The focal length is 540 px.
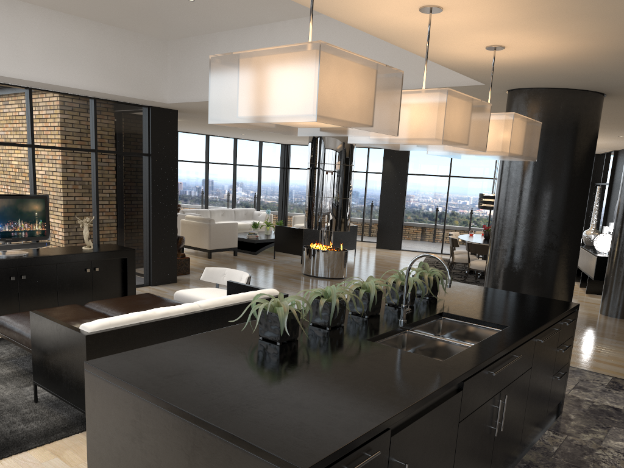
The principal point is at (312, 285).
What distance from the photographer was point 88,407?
2231 millimetres

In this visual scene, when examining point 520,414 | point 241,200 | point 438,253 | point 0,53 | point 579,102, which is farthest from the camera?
point 241,200

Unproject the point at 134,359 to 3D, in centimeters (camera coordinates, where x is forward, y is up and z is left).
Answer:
(226, -31, 74)

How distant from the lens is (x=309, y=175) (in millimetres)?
9798

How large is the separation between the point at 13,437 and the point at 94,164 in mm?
4825

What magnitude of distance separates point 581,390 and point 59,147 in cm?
671

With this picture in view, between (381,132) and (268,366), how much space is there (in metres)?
1.06

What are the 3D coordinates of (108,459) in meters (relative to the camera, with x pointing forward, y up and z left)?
(2.18, -0.70, 0.82)

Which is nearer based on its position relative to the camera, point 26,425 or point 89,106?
point 26,425

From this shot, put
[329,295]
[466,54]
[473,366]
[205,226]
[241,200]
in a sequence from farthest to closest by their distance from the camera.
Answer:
[241,200] → [205,226] → [466,54] → [329,295] → [473,366]

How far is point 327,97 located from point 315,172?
800 cm

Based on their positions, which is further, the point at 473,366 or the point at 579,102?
the point at 579,102

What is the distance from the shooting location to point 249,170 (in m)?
15.3

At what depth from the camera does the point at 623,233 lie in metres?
7.99

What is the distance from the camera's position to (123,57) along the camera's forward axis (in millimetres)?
6927

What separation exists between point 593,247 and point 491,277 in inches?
270

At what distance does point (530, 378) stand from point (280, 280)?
669cm

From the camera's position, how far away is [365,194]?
15.8m

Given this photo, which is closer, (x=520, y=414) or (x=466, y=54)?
(x=520, y=414)

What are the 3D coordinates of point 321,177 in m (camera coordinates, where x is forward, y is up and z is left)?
(9.63, 1.93, -0.17)

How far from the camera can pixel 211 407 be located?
1842 mm

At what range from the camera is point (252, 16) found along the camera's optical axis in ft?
20.1

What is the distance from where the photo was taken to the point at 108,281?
725 centimetres
